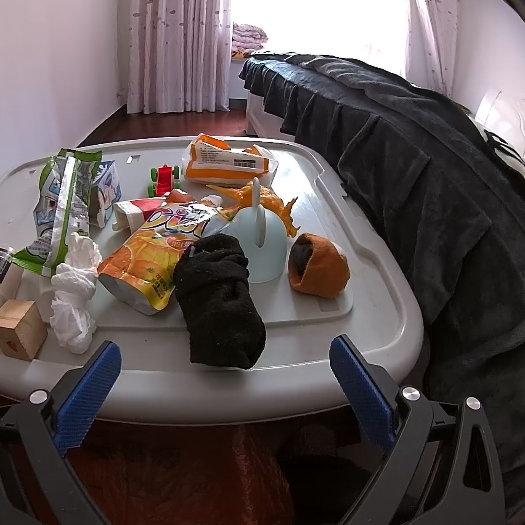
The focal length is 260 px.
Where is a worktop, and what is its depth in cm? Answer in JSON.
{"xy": [382, 348], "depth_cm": 17.7}
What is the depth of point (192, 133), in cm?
147.1
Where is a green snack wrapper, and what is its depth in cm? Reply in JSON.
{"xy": [61, 212], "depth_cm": 18.6}
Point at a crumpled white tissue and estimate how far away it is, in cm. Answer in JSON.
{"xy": [73, 292], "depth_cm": 16.5}
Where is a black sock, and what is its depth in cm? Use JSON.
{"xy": [218, 304], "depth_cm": 15.1}
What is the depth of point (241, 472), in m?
0.160
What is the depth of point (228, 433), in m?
0.182
